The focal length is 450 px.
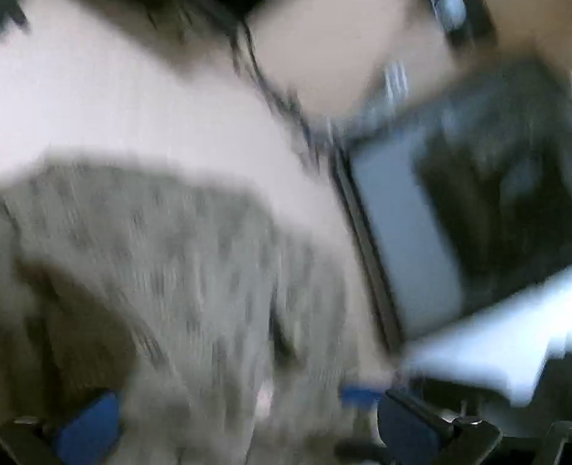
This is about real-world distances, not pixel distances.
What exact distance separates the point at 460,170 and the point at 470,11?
0.27m

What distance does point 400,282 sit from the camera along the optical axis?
0.65 metres

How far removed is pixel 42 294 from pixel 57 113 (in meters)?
0.15

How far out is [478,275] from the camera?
582 mm

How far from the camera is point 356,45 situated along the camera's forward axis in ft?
2.27

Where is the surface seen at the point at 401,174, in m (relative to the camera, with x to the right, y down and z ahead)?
(0.183, -0.094, 0.712)

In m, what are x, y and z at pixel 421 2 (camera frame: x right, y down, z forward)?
(0.214, -0.366, 0.637)

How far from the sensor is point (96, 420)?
4.29 inches

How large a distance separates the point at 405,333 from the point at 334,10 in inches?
18.95

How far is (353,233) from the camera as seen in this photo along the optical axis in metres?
0.73

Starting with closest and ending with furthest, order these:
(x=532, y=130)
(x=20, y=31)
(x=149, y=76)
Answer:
(x=20, y=31) < (x=149, y=76) < (x=532, y=130)

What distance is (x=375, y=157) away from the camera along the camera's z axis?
29.65 inches

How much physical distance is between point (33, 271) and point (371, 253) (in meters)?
0.56

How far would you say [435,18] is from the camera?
25.95 inches

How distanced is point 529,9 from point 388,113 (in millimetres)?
331

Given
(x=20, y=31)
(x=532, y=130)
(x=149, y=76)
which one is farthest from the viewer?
(x=532, y=130)

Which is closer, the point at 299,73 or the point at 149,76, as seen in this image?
the point at 149,76

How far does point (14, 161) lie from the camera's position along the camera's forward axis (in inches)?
9.09

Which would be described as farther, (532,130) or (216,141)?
(532,130)

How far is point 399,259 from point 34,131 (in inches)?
20.88

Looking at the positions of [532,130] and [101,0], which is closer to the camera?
[101,0]

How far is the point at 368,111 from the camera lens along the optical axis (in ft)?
2.58

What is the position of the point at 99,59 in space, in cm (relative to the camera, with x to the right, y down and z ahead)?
(-16.1, -16.0, 36.7)
